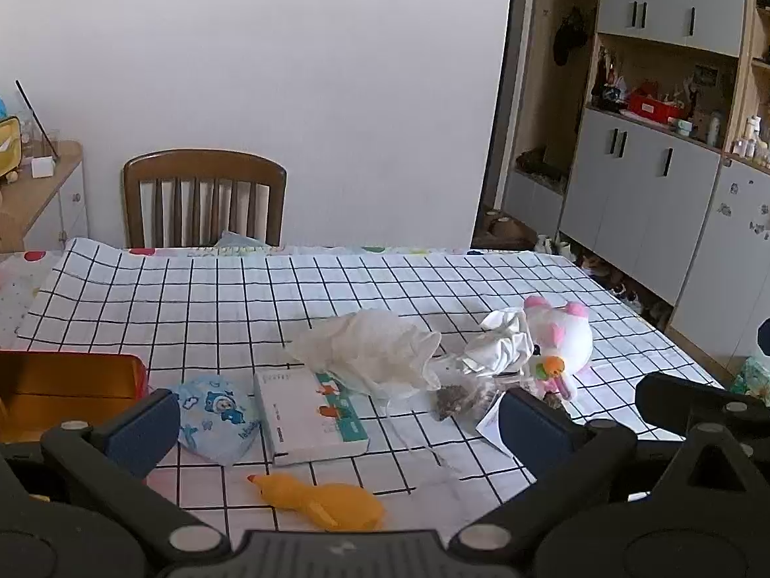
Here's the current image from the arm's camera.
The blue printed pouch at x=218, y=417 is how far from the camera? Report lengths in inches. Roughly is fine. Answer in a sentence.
Looking through the camera, the blue printed pouch at x=218, y=417 is about 17 in away.
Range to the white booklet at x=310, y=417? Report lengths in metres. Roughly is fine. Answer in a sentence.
The white booklet at x=310, y=417 has a depth from the camera of 0.44 m.
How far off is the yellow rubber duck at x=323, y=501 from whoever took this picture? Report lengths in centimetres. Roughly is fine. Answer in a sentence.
Measured from the camera, the yellow rubber duck at x=323, y=501 is 35 cm away.
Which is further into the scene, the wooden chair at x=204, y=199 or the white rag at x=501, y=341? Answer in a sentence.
Out of the wooden chair at x=204, y=199 and the white rag at x=501, y=341, the one further from the camera is the wooden chair.
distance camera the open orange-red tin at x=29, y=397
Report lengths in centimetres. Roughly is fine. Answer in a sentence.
The open orange-red tin at x=29, y=397 is at a depth of 41 cm.
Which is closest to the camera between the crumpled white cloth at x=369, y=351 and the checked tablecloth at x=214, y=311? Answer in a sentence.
Looking at the crumpled white cloth at x=369, y=351 and the checked tablecloth at x=214, y=311, what sits nearer the lens is the crumpled white cloth.
